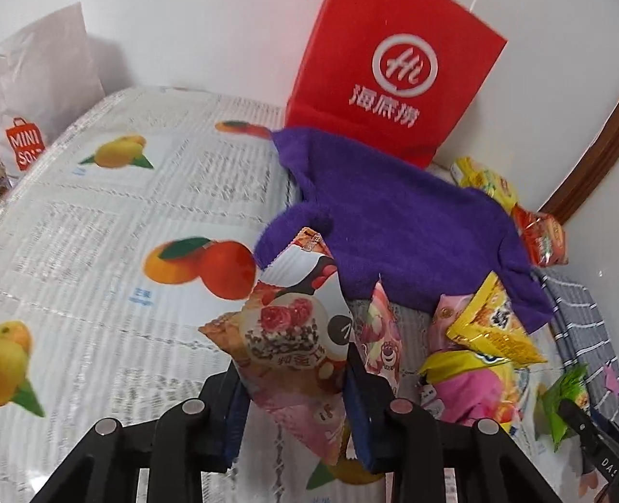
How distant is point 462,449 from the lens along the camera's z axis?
0.058m

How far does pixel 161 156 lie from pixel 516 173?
68.8 cm

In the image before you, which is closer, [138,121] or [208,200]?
[208,200]

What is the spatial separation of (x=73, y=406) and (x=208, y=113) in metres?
0.380

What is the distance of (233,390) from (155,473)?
0.038 metres

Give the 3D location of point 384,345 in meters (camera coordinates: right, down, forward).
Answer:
(0.049, 0.060, 0.182)

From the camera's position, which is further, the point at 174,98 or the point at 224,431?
the point at 174,98

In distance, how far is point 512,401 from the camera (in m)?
0.150

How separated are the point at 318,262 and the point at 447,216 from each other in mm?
335

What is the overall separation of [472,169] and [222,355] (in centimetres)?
50.6

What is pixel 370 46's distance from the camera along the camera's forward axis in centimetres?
28.2

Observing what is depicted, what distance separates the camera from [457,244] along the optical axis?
339 mm

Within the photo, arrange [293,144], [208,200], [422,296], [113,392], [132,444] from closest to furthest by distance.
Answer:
[132,444] → [113,392] → [422,296] → [208,200] → [293,144]

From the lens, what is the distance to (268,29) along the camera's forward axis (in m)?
0.349

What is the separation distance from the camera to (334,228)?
0.274 metres

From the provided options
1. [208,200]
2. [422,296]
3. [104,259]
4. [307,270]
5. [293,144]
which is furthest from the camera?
[293,144]

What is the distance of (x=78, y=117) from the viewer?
30.9 cm

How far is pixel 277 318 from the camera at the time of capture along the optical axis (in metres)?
0.084

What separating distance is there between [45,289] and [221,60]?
409 mm

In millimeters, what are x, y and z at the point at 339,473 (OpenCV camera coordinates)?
(19, 127, 135)

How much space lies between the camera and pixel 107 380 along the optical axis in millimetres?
128

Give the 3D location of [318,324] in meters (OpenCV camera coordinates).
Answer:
(0.003, 0.022, 0.086)

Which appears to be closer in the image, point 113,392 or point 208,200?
point 113,392
